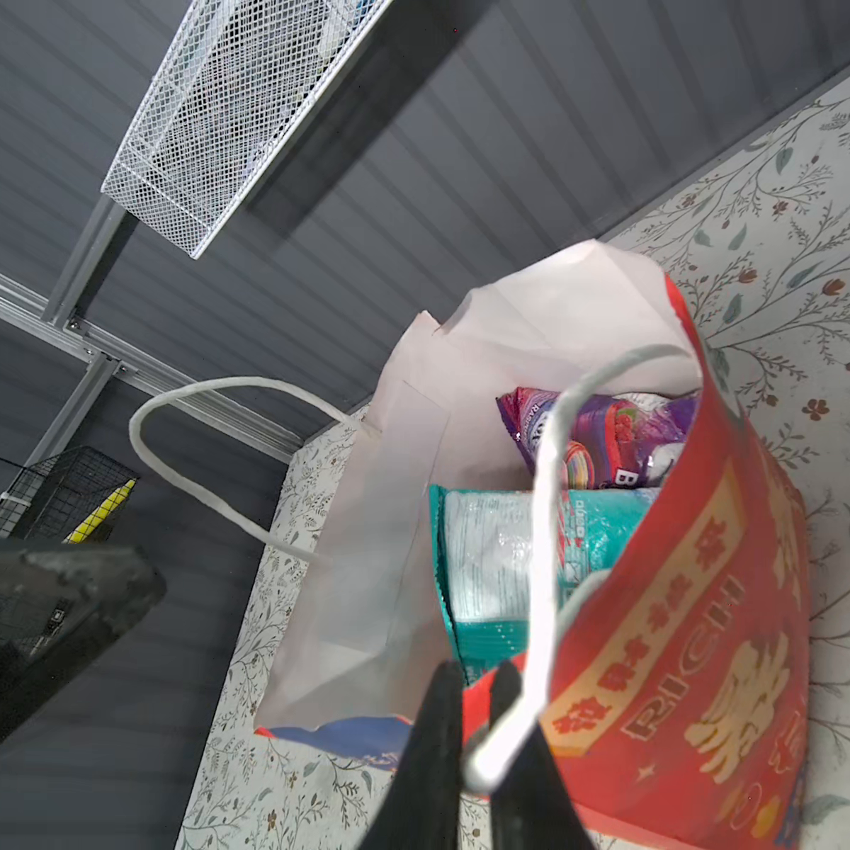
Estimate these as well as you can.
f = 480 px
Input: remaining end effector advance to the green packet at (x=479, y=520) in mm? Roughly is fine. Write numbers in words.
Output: One hundred fourteen millimetres
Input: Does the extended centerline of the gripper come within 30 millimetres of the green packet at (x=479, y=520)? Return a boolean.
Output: False
